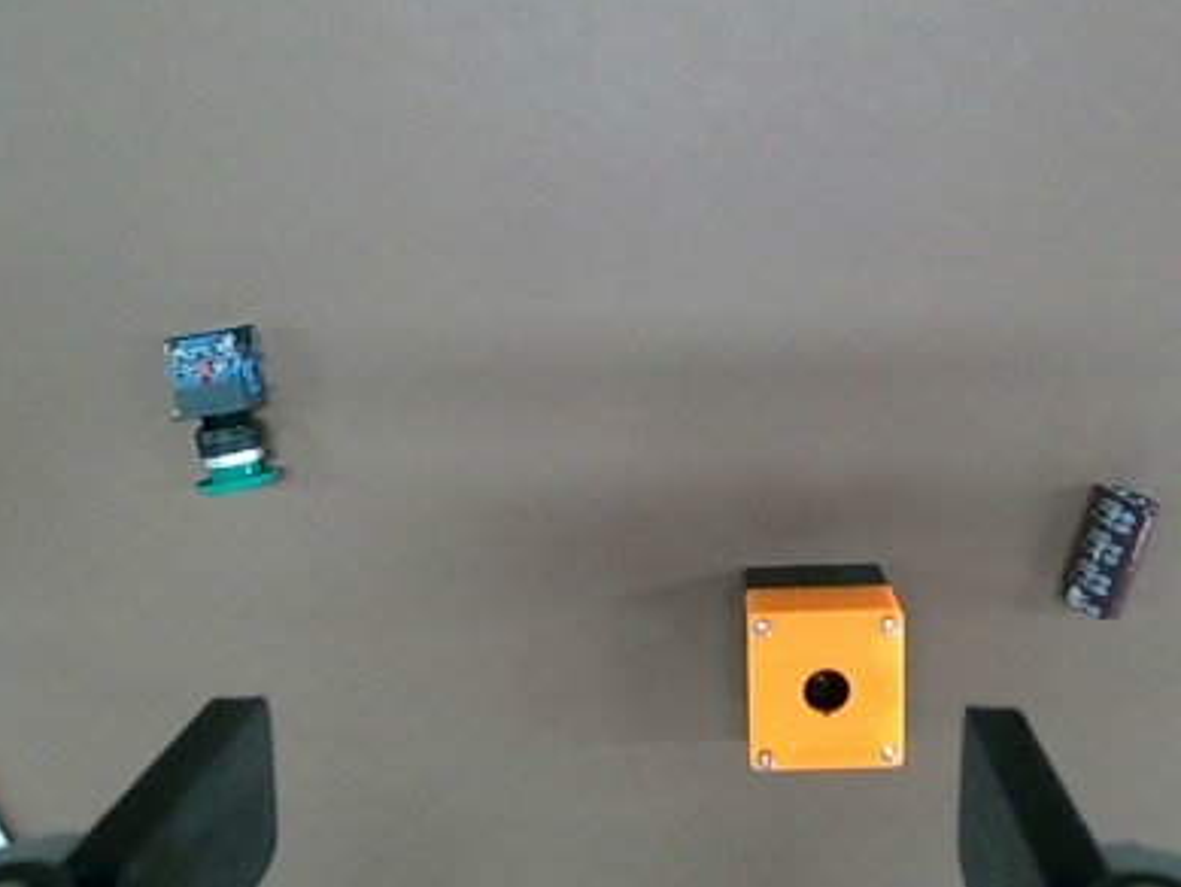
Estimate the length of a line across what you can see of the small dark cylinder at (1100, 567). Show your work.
Real span: about 6.4 cm
Edge pixels: (1084, 611), (1128, 491)
Span in pixels = sqrt((1128 - 1084)^2 + (611 - 491)^2) = 128 px
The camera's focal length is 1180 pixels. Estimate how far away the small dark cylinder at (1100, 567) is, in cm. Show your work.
Depth = focal length * real span / span in pixels = 1180 * 6.4 / 128 = 59.0 cm
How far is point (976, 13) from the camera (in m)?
0.565
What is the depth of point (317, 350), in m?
0.585
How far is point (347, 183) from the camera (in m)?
0.574
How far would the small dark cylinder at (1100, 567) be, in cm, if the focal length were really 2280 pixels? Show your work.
Depth = focal length * real span / span in pixels = 2280 * 6.4 / 128 = 114.0 cm
